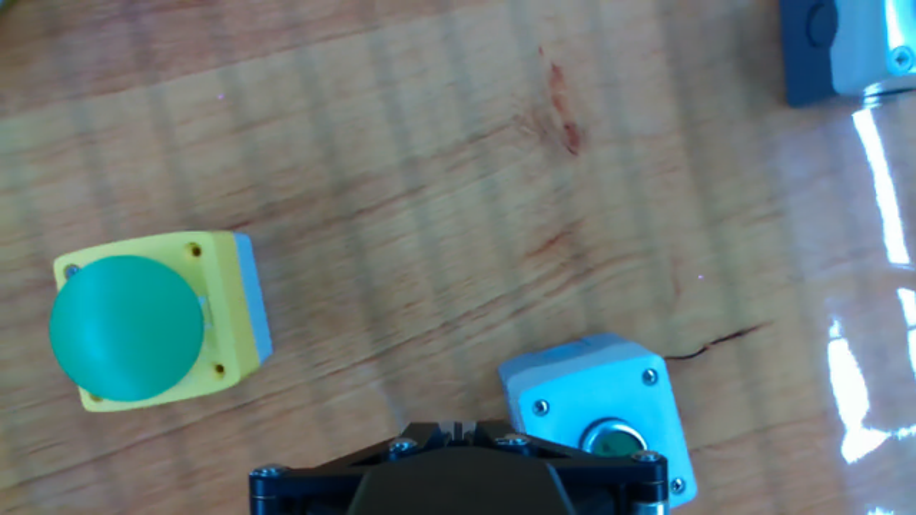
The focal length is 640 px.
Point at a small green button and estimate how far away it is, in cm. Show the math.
Location: (617, 444)
Edge pixels: (594, 444), (640, 444)
Apparent size = 640 − 594 = 46 px
Real size ≈ 2.0 cm
Distance from the camera = focal length × real size / apparent size = 640 × 2.0 / 46 = 27.8 cm
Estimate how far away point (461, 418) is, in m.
0.367
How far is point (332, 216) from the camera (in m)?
0.356
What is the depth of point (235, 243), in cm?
31.8
